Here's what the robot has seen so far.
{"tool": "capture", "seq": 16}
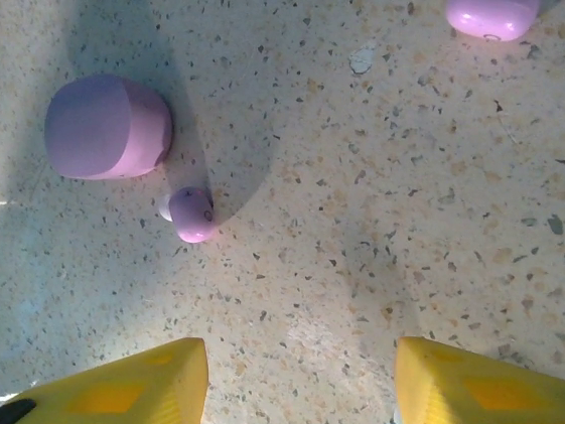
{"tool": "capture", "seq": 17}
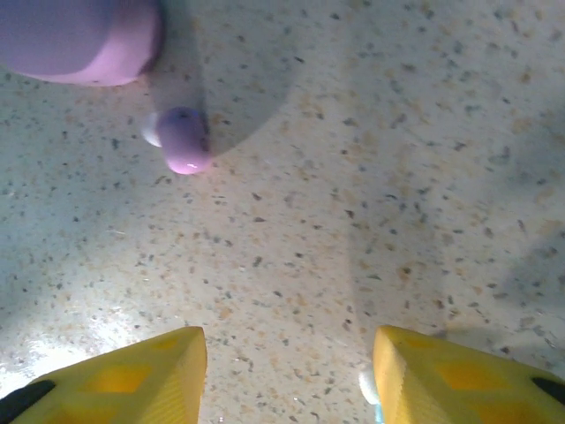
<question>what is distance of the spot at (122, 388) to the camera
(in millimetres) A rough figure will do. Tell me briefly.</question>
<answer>Close to 73 mm.</answer>
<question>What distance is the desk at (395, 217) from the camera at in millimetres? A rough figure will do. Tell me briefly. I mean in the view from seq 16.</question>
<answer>Maybe 119 mm.</answer>
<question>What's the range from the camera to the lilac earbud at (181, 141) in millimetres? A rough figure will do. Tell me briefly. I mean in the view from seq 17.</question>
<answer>Roughly 107 mm.</answer>
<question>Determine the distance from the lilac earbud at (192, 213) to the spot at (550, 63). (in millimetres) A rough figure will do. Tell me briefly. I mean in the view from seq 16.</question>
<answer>Somewhere around 119 mm.</answer>
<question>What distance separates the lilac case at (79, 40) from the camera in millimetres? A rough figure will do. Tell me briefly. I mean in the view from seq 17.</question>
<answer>Somewhere near 101 mm.</answer>
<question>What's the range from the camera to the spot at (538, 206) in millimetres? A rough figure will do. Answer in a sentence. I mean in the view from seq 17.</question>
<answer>The depth is 86 mm.</answer>
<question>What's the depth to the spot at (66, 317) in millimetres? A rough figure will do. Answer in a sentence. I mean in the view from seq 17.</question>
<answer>It's roughly 159 mm from the lens.</answer>
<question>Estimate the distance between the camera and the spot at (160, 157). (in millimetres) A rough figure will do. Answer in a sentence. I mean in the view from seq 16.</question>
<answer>It's 164 mm away.</answer>
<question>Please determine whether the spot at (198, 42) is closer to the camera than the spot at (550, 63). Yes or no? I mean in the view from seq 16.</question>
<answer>No.</answer>
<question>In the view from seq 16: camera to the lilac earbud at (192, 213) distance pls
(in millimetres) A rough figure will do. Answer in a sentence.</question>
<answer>Its depth is about 146 mm.</answer>
